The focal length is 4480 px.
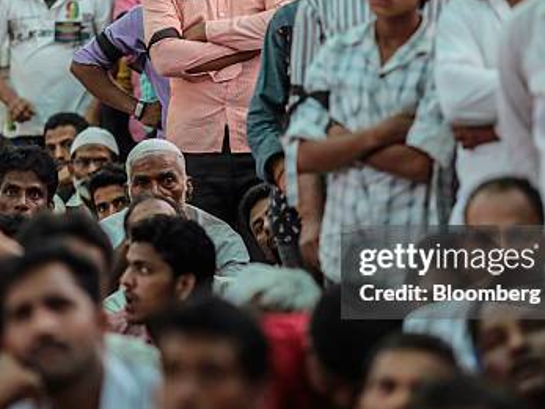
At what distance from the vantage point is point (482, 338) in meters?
11.0

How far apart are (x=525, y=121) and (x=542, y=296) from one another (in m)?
0.65

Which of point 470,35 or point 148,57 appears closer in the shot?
point 470,35

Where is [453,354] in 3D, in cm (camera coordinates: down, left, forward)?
(35, -43, 1055)

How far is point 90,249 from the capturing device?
471 inches

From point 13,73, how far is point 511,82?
1045 centimetres

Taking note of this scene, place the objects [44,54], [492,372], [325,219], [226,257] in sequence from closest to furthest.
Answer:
[492,372] → [325,219] → [226,257] → [44,54]

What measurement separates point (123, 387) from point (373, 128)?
2.07 meters

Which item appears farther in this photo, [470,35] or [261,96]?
[261,96]

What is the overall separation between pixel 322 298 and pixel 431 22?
4.54 ft

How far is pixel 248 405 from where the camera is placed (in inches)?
395

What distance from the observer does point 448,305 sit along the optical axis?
37.8 ft

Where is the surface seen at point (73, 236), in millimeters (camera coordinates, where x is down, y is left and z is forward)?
(87, 537, 12044)

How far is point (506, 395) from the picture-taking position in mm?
9776

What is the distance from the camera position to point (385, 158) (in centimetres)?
1276

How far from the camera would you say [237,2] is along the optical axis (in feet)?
56.6

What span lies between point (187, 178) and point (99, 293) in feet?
20.4

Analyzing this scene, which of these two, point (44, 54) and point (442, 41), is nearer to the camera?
point (442, 41)

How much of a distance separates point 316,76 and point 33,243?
1462 millimetres

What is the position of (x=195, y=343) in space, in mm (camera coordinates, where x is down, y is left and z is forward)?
(315, 175, 10158)

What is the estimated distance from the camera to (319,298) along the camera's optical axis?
1210cm

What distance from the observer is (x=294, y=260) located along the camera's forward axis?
47.2ft

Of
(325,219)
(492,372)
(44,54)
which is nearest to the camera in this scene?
(492,372)
